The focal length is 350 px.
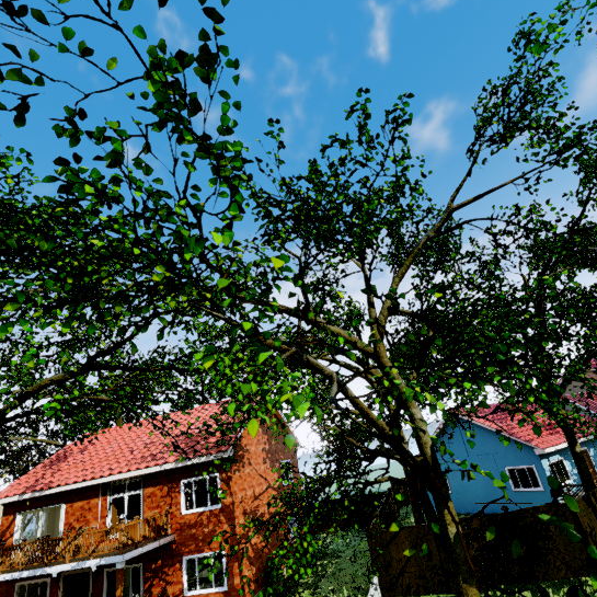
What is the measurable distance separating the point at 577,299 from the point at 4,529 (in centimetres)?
2950

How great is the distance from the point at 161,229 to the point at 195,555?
54.5 ft

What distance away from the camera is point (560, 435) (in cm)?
2191

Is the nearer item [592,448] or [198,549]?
[198,549]

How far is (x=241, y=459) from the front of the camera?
56.4 ft

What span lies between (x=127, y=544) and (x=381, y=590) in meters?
10.2

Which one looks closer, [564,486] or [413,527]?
[413,527]

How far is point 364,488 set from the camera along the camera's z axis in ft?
30.4

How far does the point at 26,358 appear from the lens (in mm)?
5621

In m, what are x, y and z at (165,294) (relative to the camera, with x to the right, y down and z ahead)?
(-1.66, -0.05, 4.52)

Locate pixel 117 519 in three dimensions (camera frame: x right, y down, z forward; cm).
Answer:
(-880, 1086, 1736)

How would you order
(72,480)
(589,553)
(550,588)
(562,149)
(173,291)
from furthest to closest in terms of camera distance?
(72,480) → (550,588) → (562,149) → (173,291) → (589,553)

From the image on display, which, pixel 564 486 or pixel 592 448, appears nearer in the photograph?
pixel 564 486

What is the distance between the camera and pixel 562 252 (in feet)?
28.8

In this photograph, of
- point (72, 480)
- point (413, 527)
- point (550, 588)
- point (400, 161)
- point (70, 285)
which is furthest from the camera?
point (72, 480)

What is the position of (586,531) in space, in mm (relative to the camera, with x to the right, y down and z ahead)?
(10878, 8793, 12433)

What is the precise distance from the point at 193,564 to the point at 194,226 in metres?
27.0

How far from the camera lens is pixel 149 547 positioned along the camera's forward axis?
46.4ft

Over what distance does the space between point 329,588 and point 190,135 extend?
1960cm

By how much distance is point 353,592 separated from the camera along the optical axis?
14665mm

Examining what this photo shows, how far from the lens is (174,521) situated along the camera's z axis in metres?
15.8

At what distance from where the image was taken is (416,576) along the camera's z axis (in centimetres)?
1370

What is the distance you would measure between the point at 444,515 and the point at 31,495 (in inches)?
788
